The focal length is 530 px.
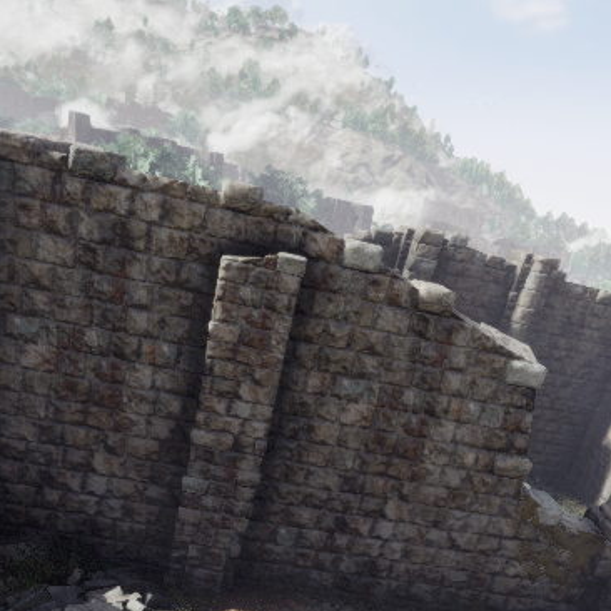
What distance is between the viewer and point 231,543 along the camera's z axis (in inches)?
387

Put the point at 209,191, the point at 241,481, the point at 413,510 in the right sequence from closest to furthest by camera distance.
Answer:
the point at 209,191 → the point at 241,481 → the point at 413,510

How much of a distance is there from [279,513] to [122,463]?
10.3ft

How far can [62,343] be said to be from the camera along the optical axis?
9261mm

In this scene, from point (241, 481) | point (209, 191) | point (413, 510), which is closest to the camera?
point (209, 191)

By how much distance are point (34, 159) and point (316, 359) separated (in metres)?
5.40

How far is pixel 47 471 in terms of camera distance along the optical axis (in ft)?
32.1

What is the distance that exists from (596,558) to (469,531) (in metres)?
2.93

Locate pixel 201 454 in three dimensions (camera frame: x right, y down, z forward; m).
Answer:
(-1.87, 2.72, 9.36)

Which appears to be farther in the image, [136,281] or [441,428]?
[441,428]

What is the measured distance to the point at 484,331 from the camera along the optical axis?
9892mm

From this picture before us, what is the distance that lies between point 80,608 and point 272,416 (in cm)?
431

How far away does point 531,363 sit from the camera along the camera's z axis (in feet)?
32.0

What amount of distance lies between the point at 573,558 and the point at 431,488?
12.2ft

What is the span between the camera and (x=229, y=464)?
9.42 meters

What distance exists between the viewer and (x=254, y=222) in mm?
8992

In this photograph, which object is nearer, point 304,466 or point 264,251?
point 264,251

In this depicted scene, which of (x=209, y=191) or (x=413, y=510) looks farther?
(x=413, y=510)

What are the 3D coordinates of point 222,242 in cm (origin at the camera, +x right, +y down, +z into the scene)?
(-134, -95, 904)

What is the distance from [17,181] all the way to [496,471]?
32.0ft

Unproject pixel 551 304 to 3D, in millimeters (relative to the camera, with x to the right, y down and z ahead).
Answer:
(8910, 76, 19295)

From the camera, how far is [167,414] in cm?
959

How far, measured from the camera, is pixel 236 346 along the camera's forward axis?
29.5 feet
